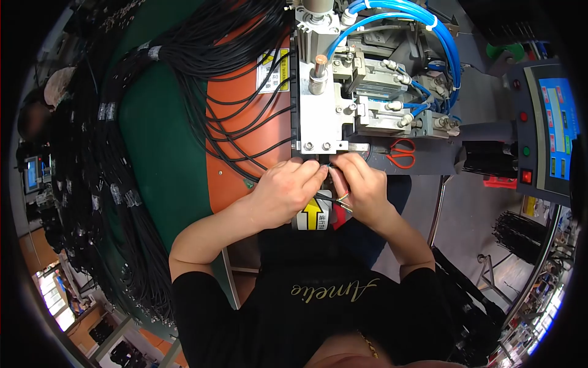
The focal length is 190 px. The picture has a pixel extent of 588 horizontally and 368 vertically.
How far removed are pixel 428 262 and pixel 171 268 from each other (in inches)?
18.90

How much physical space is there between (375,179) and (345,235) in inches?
10.47

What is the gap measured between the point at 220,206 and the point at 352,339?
11.48 inches

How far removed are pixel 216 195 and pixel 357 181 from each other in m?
0.232

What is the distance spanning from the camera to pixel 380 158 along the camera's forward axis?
40.7 centimetres

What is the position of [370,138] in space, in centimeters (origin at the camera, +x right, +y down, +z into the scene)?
(16.7, -9.9, 39.9)

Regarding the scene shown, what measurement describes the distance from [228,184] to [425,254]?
15.26 inches

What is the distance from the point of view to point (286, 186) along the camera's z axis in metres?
0.224

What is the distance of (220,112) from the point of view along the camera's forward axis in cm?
28.3

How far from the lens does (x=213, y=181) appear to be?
308mm

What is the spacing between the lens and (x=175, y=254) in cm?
26.5

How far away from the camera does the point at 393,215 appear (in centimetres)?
26.9

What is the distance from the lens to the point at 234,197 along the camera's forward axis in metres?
0.309

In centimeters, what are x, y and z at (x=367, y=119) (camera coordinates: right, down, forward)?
(9.3, -8.3, 22.8)

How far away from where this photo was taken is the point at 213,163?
0.301 m

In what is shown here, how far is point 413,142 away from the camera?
15.47 inches

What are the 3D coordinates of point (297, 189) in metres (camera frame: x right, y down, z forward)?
(0.001, 0.009, 0.227)
